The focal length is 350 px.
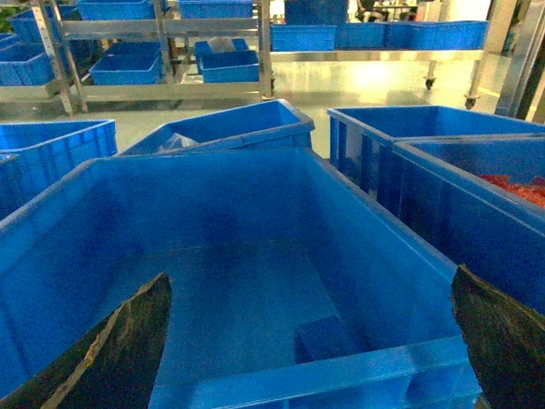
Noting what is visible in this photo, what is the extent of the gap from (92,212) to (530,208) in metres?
0.472

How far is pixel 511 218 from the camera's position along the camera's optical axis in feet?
0.973

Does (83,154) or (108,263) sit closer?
(108,263)

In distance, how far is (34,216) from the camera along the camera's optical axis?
312 millimetres

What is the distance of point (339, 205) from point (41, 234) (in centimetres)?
29.0

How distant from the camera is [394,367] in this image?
15.6cm

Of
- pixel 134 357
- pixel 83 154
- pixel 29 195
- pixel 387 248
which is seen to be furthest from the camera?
pixel 83 154

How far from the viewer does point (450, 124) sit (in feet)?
3.066

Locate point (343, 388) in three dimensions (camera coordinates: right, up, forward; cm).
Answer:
(2.8, -7.9, 15.3)

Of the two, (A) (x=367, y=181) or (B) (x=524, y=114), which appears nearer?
(A) (x=367, y=181)

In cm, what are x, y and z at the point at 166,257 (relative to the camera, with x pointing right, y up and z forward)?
(-17.4, -6.9, 52.8)

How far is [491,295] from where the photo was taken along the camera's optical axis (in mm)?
84

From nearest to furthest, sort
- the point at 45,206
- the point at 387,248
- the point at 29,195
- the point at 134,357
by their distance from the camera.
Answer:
the point at 134,357, the point at 387,248, the point at 45,206, the point at 29,195

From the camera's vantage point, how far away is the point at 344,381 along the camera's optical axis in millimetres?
152

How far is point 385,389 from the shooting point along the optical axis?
0.168 metres

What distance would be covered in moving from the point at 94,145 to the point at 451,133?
91.3 cm

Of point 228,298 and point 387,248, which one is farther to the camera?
point 228,298

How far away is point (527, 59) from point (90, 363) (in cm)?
99.2

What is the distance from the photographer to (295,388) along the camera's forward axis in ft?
0.491

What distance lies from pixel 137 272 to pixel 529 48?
923 mm

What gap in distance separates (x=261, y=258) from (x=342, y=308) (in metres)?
0.167

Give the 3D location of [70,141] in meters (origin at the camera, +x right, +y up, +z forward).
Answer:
(-0.433, 0.149, 0.707)

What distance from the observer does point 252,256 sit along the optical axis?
51.7 cm
